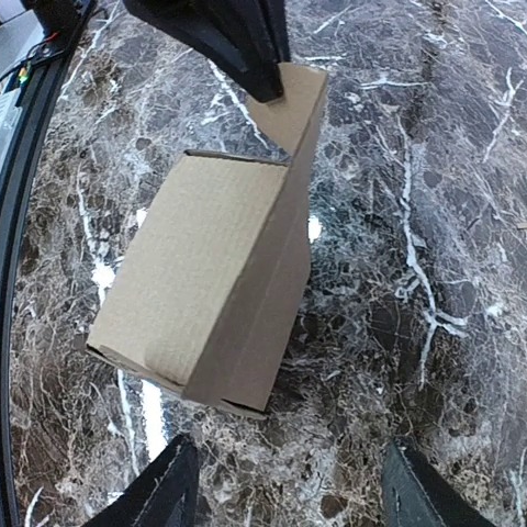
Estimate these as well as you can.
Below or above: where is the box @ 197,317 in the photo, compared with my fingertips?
In the photo, the box @ 197,317 is above the fingertips.
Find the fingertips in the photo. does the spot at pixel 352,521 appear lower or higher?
The spot at pixel 352,521 is lower in the photo.
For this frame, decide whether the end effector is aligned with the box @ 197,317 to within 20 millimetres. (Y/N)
N.
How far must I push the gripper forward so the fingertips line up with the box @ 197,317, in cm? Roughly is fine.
About 5 centimetres, forward only.
